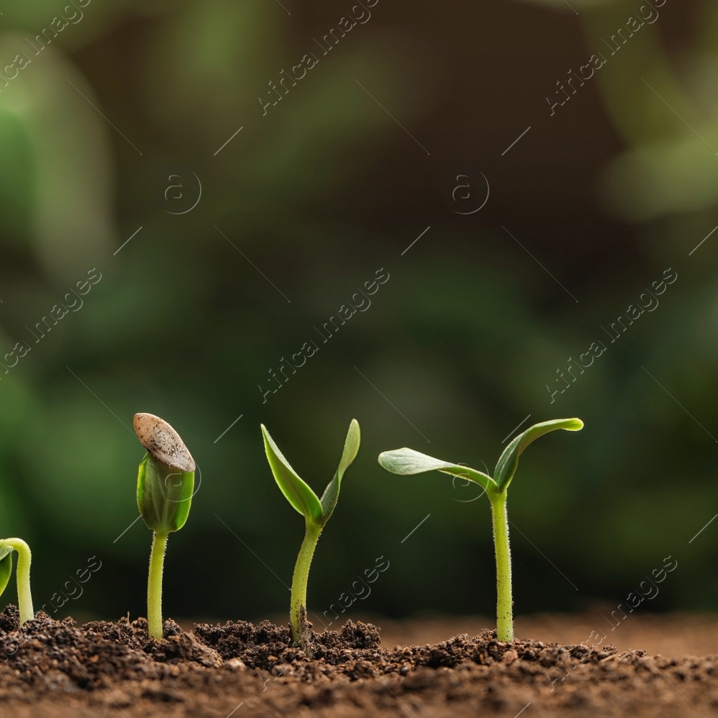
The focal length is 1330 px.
From where the picture was taken, the hairy stem at 503,567 is about 10.7 inches away.
The photo places the curled new leaf at 428,465 at a depth of 10.3 inches.
The real-world distance between the curled new leaf at 428,465 and the hairy stem at 503,567 is approximately 1.2 inches.
A straight line from point 161,452 to point 178,475 would be 0.3 inches long.
The estimated depth of point 178,475 from the camera is 10.7 inches.
Looking through the camera, point 181,475 is about 10.7 inches away.
Looking through the camera, point 161,452 is about 10.5 inches away.
